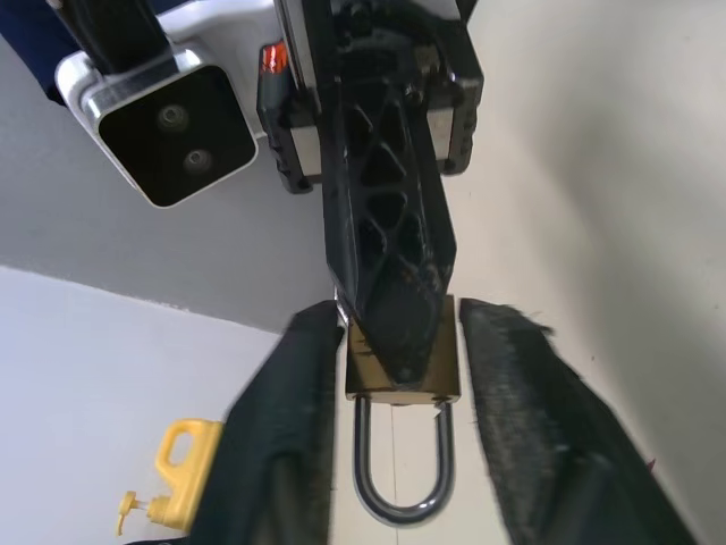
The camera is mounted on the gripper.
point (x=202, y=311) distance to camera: 86.7 centimeters
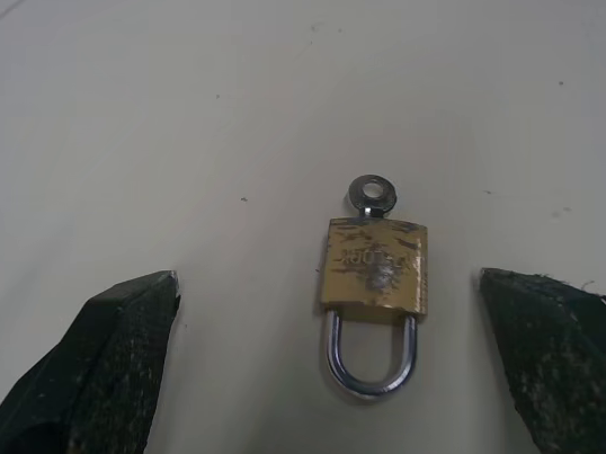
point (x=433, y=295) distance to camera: 10.4 centimeters
